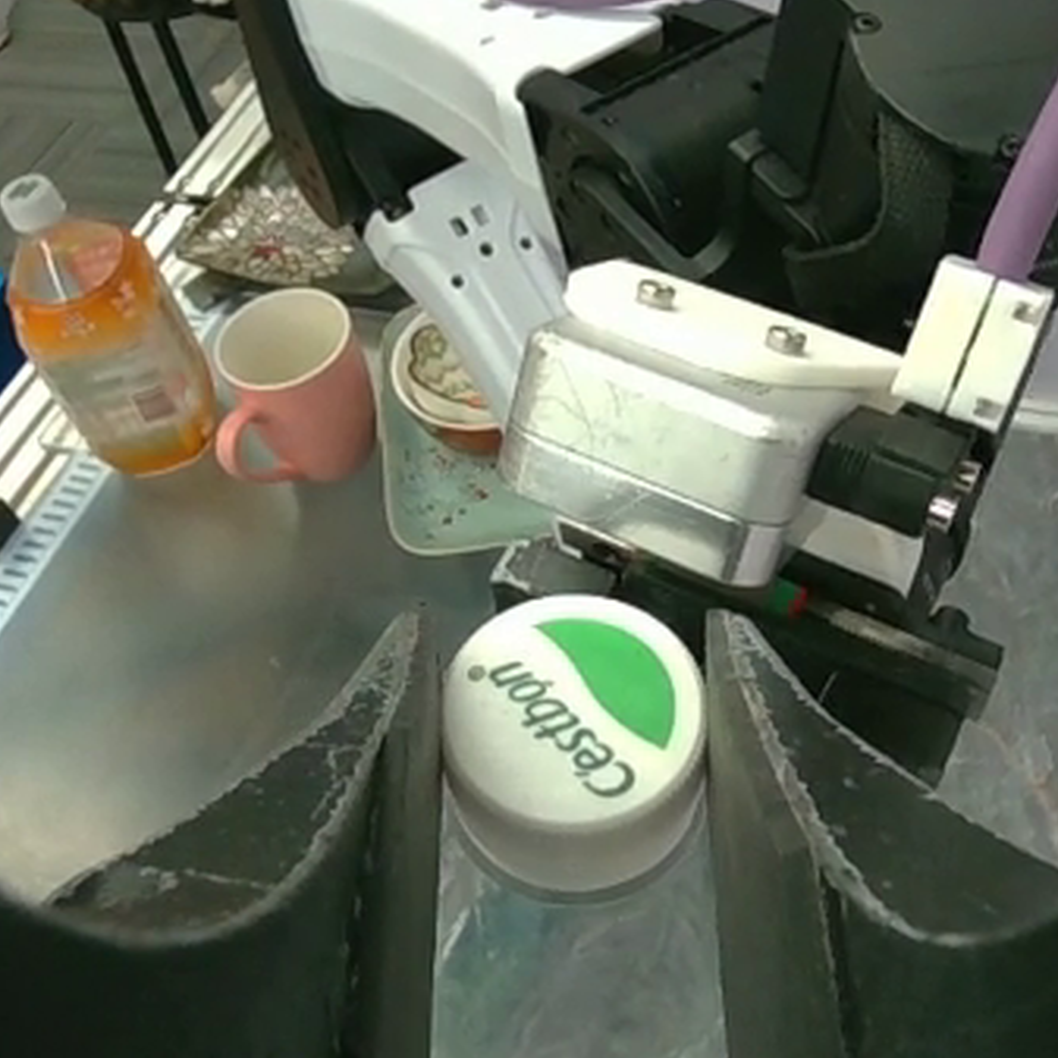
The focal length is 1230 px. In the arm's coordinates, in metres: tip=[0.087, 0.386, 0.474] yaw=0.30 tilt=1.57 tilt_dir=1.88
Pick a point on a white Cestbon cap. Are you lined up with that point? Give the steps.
White Cestbon cap: pixel (576, 695)
Spot straight below the gripper: below the picture
Gap right in the picture ≈ -0.001 m
Gap up in the picture ≈ -0.009 m, after correcting for the viewing angle (in raw pixels, the point is above the landing spot)
Picture right, in the arm's axes = (cos(yaw), sin(yaw)) = (cos(0.30), sin(0.30)) = (0.955, 0.296)
Picture up, in the arm's axes = (-sin(yaw), cos(yaw)) = (-0.296, 0.955)
Move = gap right * picture right + gap up * picture up = -0.001 * (0.955, 0.296) + (-0.009) * (-0.296, 0.955) = (0.002, -0.009) m
Goal = tip + move = (0.087, 0.386) + (0.002, -0.009) = (0.089, 0.377) m
Length of the move = sqrt(0.002^2 + (-0.009)^2) = 0.009 m
Lined up (within 0.02 m)? 0.009 < 0.02, so yes
